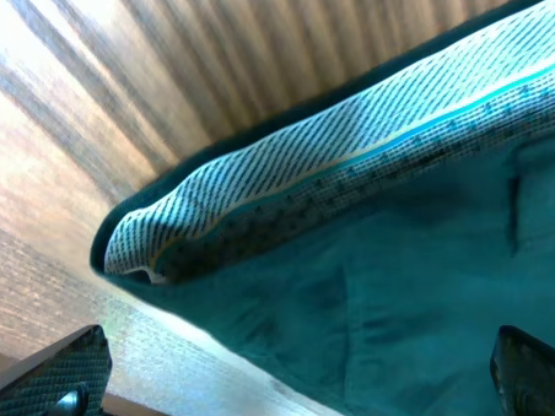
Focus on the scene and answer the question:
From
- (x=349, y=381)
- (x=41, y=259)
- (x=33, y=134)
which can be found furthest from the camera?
(x=349, y=381)

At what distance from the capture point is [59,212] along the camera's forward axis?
12.0 centimetres

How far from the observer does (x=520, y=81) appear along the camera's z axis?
0.10 meters

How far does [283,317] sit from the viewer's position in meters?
0.16

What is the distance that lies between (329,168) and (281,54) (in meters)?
0.04

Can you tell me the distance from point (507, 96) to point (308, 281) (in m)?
0.09

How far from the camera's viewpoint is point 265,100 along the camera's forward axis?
100mm

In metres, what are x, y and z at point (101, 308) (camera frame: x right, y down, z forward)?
(-0.066, 0.038, 0.155)

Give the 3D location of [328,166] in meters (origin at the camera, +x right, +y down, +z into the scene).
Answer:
(0.015, -0.012, 0.116)

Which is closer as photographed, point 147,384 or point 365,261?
point 365,261

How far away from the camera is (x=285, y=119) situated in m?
0.10

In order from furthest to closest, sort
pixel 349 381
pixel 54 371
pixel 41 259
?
pixel 349 381, pixel 41 259, pixel 54 371

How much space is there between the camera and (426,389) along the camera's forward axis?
0.22 meters

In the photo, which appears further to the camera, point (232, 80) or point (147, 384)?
point (147, 384)

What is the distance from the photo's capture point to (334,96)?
100 millimetres

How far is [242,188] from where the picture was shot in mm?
117

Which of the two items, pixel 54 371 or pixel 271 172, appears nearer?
pixel 54 371

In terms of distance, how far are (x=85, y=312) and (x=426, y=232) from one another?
0.13 m

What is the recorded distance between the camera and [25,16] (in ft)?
0.27

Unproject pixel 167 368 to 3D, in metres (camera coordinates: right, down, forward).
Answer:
(-0.052, 0.076, 0.192)

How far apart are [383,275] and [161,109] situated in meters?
0.10

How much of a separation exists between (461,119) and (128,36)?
0.09 metres

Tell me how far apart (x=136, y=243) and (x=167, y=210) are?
1.7 cm
